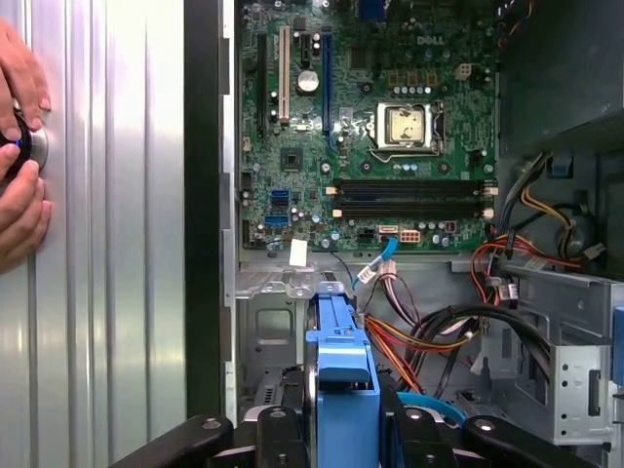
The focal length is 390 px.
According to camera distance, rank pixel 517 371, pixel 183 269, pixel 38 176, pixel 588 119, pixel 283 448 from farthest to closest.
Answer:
pixel 38 176 > pixel 517 371 > pixel 588 119 > pixel 183 269 > pixel 283 448

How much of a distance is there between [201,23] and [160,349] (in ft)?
1.01

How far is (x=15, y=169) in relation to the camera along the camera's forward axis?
1.184 ft

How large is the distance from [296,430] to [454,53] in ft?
1.25

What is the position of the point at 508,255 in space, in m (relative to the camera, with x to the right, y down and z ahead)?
(0.174, 0.015, 0.339)

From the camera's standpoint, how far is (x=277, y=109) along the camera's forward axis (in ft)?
1.20

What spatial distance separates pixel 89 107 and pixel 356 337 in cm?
37.7

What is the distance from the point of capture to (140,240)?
0.39 m

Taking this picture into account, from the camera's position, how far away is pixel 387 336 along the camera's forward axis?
1.074ft

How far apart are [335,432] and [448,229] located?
11.14 inches

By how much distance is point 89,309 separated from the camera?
1.283 ft

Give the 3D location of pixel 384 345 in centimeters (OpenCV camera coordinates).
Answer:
(6.2, 9.2, 33.0)

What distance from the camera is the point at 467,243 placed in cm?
37.7

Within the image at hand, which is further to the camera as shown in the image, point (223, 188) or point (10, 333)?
point (10, 333)

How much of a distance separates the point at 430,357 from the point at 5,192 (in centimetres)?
43.4

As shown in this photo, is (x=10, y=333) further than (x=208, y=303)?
Yes

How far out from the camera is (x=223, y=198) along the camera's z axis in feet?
0.72

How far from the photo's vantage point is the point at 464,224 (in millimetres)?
375

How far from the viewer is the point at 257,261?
378mm

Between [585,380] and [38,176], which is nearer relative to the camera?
[585,380]

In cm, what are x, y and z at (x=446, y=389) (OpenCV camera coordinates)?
(13.8, 15.5, 39.3)

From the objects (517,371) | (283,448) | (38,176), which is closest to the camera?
(283,448)

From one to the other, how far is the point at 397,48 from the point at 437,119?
0.259 ft
